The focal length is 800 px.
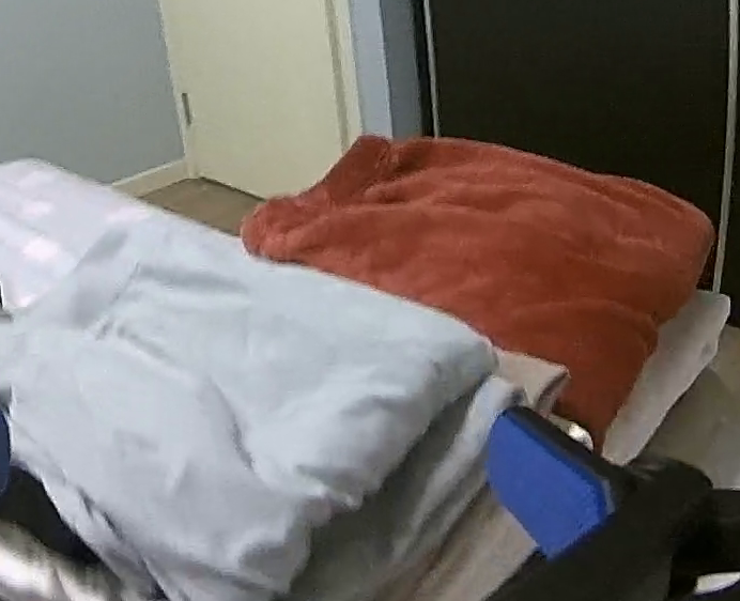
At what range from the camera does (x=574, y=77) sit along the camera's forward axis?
163.6cm

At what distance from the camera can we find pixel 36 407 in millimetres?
295

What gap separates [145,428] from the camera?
28.2 cm

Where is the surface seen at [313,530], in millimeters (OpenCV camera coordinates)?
(-19, 85, 286)

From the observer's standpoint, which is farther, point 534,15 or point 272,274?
point 534,15

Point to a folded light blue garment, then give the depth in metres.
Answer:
(225, 391), 0.323 metres

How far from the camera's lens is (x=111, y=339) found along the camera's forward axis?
0.355m

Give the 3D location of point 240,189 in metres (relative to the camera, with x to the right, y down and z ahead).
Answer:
(-0.423, -0.360, 2.575)

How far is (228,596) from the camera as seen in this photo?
0.248 metres

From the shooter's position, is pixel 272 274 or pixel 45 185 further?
pixel 45 185

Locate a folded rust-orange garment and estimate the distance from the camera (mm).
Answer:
(492, 242), 474 mm

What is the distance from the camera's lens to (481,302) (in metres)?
0.434

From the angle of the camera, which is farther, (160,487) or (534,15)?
(534,15)

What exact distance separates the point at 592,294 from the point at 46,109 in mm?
2067

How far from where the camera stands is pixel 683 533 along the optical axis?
8.3cm

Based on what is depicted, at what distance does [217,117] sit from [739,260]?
1.625m

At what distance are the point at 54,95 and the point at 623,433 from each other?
2.093 m

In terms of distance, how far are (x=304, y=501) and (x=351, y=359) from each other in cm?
7.4

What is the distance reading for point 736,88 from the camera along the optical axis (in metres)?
1.378
